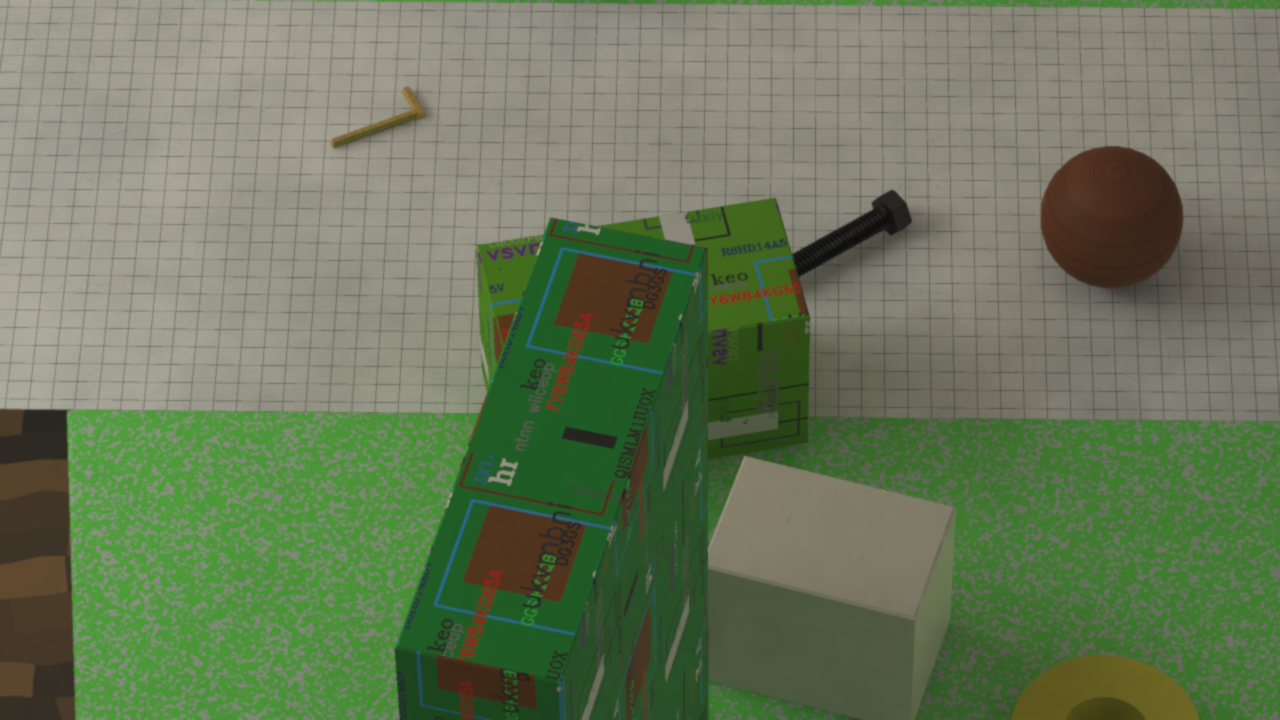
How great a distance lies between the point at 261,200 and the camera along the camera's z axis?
2316mm

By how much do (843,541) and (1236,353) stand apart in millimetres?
229

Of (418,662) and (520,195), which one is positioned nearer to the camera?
(418,662)

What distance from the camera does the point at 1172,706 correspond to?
212.9cm

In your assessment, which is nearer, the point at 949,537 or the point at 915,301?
the point at 949,537

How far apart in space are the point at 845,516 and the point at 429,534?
181 mm

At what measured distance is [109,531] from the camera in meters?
2.210

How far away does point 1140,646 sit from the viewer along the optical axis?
2171mm

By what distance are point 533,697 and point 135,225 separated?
0.542 metres

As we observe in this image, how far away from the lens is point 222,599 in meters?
2.189

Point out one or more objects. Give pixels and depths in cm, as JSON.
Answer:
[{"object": "bolt", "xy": [855, 232], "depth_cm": 228.7}, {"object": "ball", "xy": [1111, 217], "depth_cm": 224.0}]

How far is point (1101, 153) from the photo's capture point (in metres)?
2.256

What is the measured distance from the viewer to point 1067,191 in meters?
2.249

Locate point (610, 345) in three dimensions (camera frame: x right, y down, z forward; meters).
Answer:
(-0.010, -0.005, 1.896)

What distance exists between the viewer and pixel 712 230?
2.200 m

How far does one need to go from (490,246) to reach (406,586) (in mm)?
135

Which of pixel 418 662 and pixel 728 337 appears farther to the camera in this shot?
pixel 728 337

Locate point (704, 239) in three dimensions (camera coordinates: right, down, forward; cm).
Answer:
(2.5, -4.6, 219.8)
